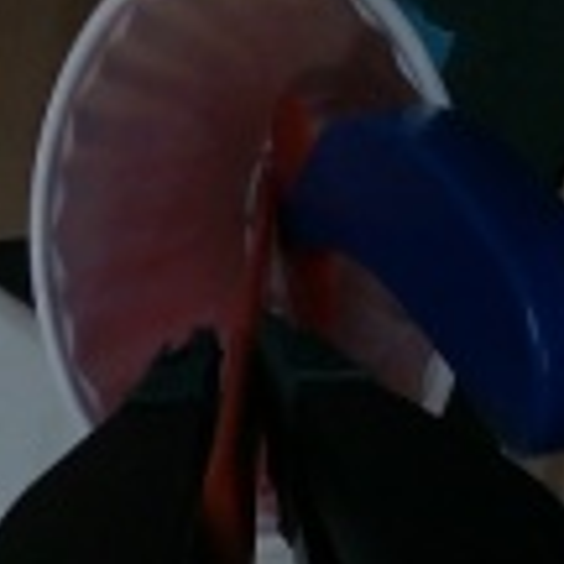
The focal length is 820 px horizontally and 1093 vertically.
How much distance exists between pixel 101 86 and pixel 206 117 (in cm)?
4.5

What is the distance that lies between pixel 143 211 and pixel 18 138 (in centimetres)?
5.1

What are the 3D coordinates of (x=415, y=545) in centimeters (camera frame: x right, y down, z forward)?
(1.3, 1.9, 8.0)

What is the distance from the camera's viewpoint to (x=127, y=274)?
0.224m

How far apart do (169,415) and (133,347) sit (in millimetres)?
114

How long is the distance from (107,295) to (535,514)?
0.494 feet

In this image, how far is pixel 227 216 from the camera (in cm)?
26.3

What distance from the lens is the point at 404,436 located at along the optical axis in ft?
0.331

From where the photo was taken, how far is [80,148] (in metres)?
0.201

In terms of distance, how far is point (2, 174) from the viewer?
0.809 feet

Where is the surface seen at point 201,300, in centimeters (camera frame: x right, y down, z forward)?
(-2.5, 0.4, 24.8)

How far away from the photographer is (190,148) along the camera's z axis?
239 mm

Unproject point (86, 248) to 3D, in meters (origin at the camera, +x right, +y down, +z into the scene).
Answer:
(-0.051, -0.007, 0.211)

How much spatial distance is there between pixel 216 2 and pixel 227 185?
73mm

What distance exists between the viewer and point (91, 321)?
0.209 metres

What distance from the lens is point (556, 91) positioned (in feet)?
0.854

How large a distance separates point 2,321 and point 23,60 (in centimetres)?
11.1

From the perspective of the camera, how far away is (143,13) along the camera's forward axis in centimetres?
18.9
